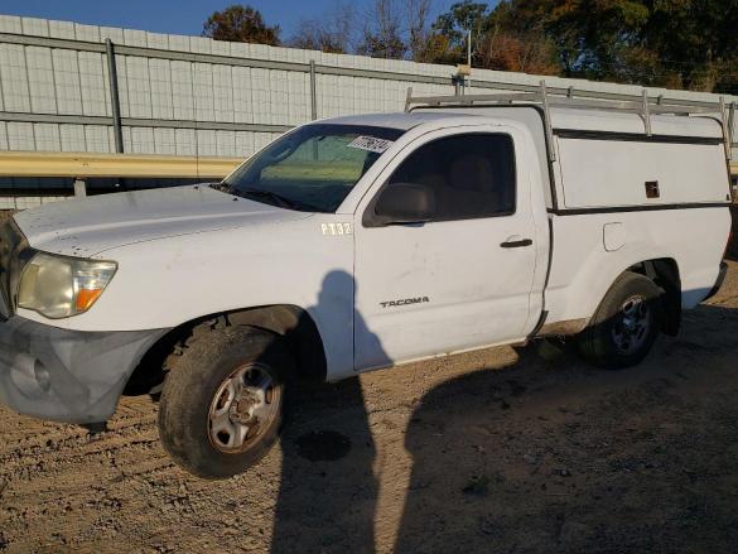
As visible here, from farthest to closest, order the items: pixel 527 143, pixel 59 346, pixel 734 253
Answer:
pixel 734 253
pixel 527 143
pixel 59 346

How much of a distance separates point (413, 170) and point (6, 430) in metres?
2.85

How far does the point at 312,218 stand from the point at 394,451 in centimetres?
145

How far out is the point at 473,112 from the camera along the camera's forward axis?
5.08 metres

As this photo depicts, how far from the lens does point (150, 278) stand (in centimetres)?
295

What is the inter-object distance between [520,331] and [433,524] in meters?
1.70

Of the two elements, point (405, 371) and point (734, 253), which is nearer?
point (405, 371)

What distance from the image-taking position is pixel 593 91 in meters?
16.2

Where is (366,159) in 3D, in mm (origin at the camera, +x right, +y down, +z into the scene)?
(-15, -699, 3823)

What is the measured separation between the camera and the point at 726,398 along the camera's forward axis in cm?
472

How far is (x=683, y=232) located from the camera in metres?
5.15

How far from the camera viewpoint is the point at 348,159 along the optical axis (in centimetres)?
396

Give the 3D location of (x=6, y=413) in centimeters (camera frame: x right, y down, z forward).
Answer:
(-226, 85, 399)

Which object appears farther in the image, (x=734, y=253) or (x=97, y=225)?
(x=734, y=253)

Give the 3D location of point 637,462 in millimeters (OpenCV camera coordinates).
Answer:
(1568, 1082, 3770)

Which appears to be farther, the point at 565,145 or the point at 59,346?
the point at 565,145

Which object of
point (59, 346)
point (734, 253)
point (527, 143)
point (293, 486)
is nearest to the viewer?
point (59, 346)

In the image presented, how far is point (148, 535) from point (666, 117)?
4803 millimetres

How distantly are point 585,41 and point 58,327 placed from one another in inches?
1338

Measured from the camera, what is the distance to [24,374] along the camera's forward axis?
297 cm

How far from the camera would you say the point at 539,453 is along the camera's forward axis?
383cm

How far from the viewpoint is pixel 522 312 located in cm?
434

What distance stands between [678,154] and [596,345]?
1667 mm
